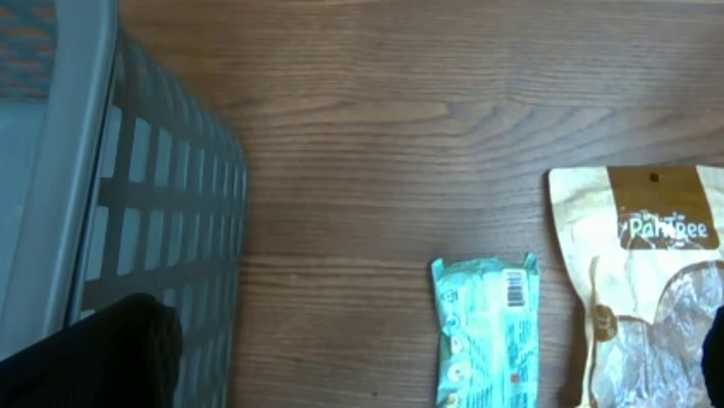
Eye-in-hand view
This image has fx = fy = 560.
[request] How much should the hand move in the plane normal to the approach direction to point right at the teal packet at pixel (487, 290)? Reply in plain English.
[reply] To center the teal packet at pixel (487, 290) on the tool axis, the gripper moves 3.5 centimeters to the right and 20.2 centimeters down.
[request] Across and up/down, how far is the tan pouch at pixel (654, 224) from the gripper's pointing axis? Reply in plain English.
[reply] To line the gripper up with the tan pouch at pixel (654, 224) in its own frame, it should move 15.2 centimeters to the right and 15.8 centimeters down.
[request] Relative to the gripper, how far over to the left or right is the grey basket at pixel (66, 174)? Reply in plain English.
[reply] Roughly 8.7 centimeters to the left for the grey basket at pixel (66, 174).
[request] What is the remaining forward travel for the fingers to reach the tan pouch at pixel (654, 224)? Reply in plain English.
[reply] Close to 25.2 centimeters.
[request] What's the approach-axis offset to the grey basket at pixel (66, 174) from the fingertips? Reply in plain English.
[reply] Estimated 4.2 centimeters.
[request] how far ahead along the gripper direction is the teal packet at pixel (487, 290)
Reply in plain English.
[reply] 23.5 centimeters forward.
